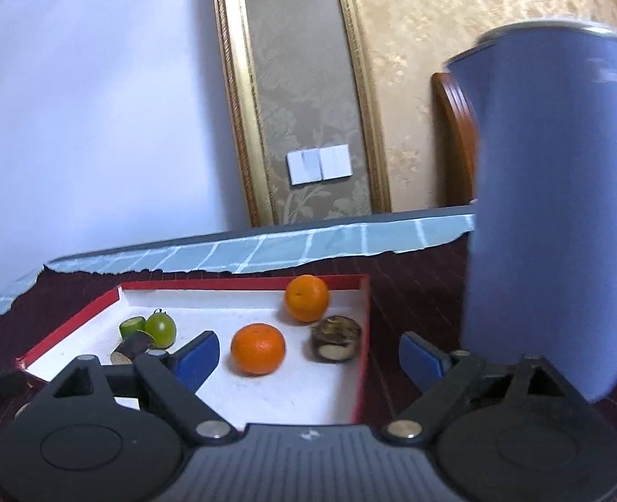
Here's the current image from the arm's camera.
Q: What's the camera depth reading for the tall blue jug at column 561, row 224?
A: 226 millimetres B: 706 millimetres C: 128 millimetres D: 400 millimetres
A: C
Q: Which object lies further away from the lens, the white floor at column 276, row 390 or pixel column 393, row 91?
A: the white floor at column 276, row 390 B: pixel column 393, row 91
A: B
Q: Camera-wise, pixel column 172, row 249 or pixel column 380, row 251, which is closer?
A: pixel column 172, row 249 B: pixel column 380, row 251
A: B
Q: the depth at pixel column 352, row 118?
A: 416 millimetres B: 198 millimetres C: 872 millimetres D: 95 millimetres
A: C
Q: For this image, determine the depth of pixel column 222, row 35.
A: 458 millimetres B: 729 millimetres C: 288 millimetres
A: B
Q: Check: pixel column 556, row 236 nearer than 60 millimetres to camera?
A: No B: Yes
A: A
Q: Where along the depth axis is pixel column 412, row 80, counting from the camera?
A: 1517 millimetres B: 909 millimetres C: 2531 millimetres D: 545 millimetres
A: B
